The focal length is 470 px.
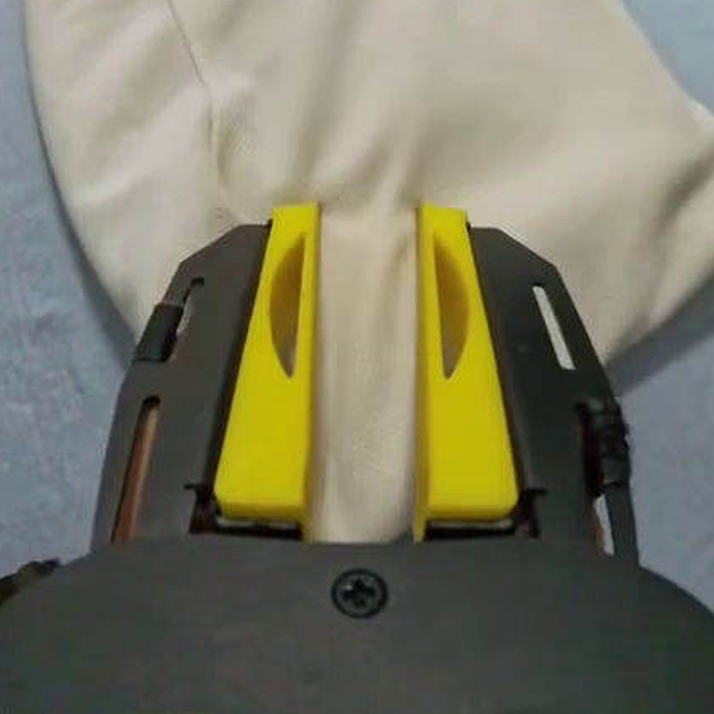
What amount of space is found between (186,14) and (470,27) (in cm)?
13.9

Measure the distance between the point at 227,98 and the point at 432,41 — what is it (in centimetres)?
10.2

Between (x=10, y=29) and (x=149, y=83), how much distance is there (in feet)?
0.40

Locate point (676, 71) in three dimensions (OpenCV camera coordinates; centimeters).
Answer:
(22.5, -18.0, 24.2)

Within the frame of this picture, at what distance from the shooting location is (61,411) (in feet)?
0.57

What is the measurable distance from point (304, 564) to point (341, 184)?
15.4 centimetres

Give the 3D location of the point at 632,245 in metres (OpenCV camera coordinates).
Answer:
(0.126, -0.044, 0.192)

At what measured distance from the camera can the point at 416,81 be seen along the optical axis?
0.596 ft

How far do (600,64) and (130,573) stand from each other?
0.28 meters

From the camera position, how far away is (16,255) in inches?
6.85

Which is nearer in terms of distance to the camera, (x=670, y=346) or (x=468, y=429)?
(x=468, y=429)

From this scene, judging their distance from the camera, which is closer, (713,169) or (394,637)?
(394,637)

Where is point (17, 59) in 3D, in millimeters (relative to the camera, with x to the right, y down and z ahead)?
(-182, -142, 176)

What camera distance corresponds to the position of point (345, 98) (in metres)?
0.18

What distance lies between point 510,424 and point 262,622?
4.9 centimetres

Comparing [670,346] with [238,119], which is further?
[670,346]

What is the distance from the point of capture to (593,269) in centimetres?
18.9

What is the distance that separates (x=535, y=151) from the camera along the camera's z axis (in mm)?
195

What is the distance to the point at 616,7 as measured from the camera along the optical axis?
0.20m

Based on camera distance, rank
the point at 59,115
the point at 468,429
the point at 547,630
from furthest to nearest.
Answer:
the point at 59,115, the point at 468,429, the point at 547,630

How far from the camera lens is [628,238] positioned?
0.19 m

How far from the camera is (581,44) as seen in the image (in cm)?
19.7

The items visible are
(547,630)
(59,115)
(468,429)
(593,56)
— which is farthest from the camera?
(593,56)
